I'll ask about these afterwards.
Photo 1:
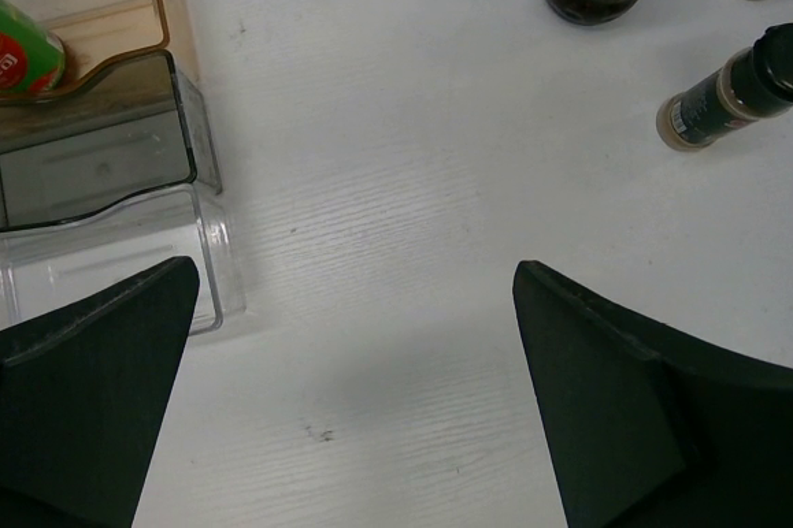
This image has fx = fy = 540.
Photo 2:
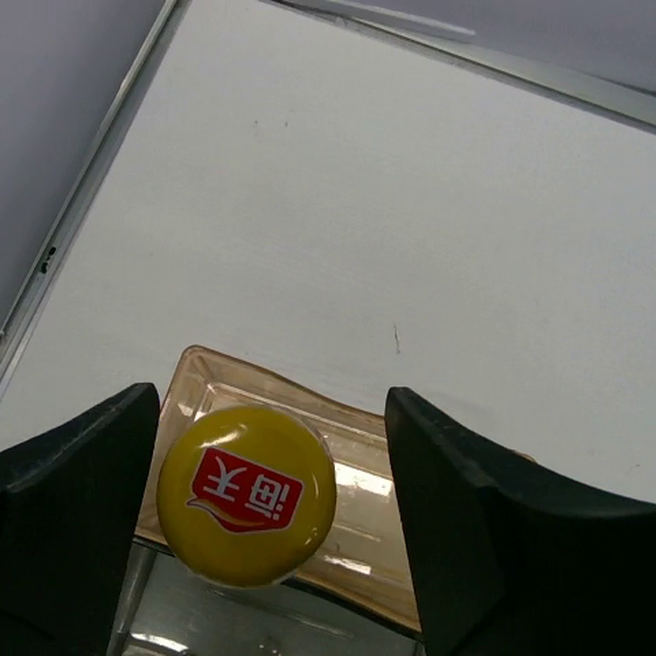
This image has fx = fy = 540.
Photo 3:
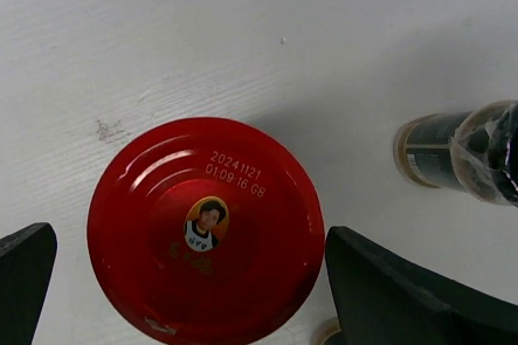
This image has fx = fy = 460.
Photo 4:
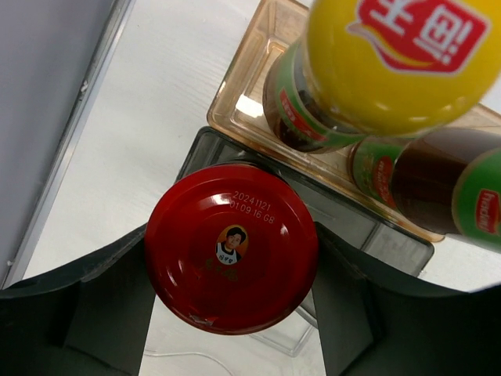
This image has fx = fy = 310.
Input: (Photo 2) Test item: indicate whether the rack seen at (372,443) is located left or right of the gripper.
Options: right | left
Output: right
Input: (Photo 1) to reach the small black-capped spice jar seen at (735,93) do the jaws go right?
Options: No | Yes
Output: Yes
